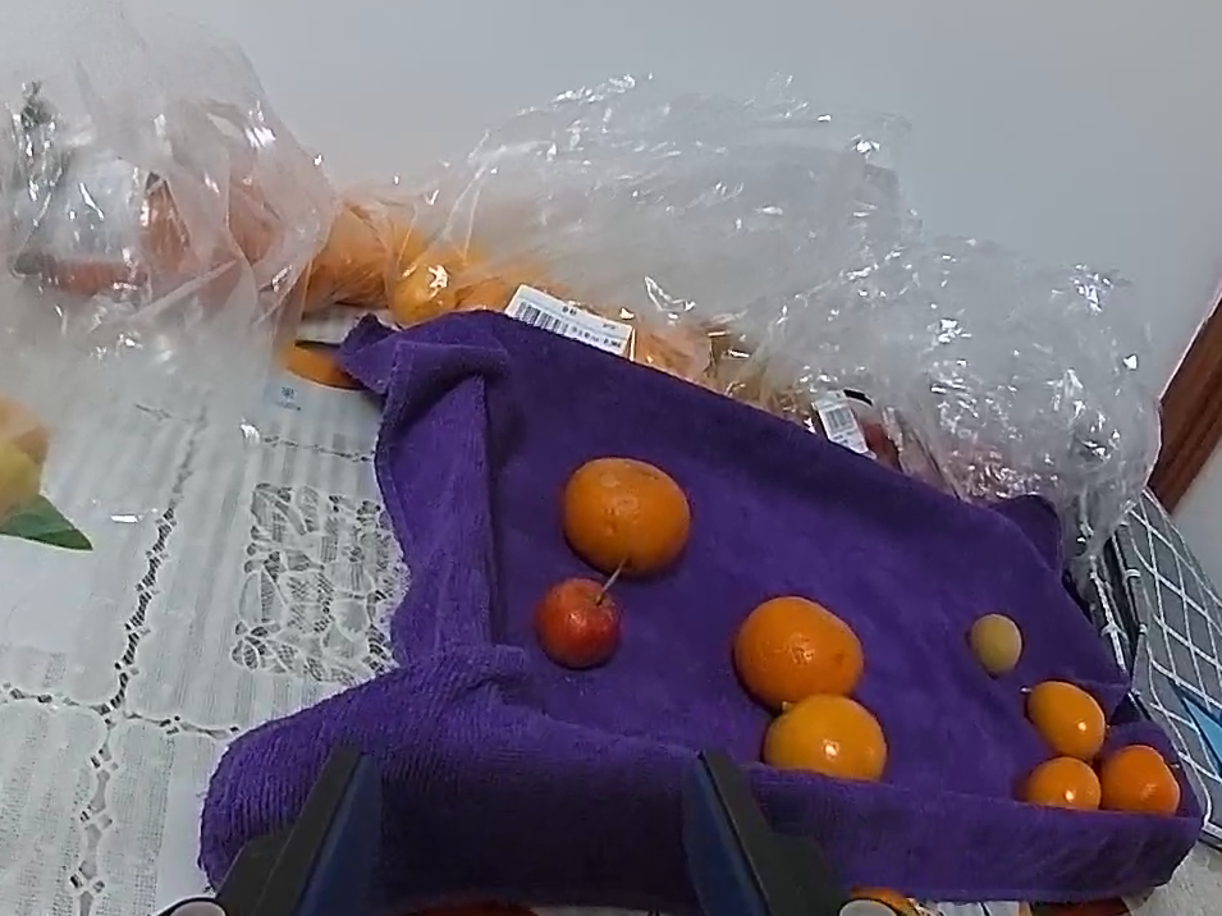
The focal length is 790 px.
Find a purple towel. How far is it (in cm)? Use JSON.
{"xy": [532, 781], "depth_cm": 14.5}
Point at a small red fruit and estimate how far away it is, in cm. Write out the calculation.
Pixel: (576, 619)
Opposite edges: (577, 577), (577, 668)
Size in the image = 668 - 577 = 91 px
True size: about 2.4 cm
Depth = focal length * true size / size in the image = 790 * 2.4 / 91 = 20.8 cm
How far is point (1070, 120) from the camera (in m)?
0.407
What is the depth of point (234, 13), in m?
0.314
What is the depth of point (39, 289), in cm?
21.6
